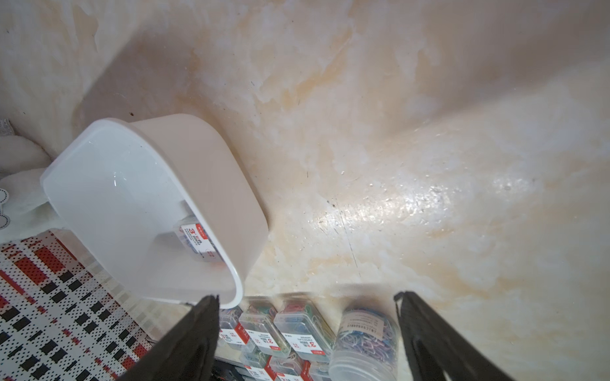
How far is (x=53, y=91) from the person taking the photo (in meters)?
0.271

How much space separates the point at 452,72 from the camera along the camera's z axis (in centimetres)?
11.6

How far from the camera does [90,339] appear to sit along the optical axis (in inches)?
24.26

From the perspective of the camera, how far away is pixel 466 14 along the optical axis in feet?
0.343

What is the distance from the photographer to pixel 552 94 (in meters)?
0.106

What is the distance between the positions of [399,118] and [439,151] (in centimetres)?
3.1

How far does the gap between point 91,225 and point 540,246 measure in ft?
1.412

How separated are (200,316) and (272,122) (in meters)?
0.129

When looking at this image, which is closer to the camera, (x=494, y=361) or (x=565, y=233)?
(x=565, y=233)

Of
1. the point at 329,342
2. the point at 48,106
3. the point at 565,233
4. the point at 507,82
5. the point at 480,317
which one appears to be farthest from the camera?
the point at 48,106

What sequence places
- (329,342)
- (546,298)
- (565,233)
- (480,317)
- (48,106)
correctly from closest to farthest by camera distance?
(565,233), (546,298), (480,317), (329,342), (48,106)

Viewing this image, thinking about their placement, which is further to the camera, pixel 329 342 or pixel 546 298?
pixel 329 342

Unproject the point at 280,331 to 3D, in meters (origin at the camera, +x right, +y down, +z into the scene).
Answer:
(-0.030, 0.161, 0.273)

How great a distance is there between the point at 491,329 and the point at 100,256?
418 millimetres

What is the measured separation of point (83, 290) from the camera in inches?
24.36

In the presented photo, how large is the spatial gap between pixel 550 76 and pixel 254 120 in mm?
173

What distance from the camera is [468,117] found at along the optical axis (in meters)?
0.122

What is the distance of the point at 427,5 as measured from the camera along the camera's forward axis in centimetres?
10.8

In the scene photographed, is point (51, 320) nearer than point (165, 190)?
No

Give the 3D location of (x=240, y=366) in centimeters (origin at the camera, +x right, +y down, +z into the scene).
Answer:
(-13.0, 32.9, 45.1)

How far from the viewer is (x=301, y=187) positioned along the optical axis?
18.9cm

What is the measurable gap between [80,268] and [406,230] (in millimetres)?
853

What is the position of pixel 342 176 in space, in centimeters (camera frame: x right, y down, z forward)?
(2.9, -1.0, 16.9)
